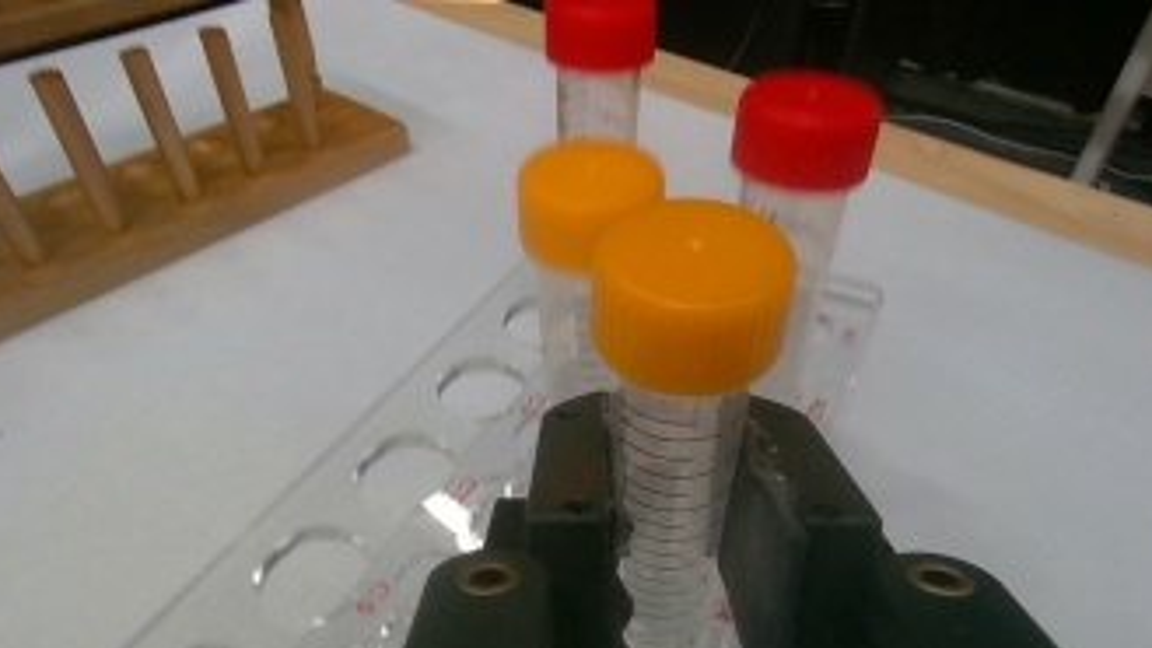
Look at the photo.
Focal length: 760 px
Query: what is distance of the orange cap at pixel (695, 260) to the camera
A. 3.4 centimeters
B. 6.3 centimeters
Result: B
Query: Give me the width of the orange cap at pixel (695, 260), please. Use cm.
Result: 1.6 centimeters
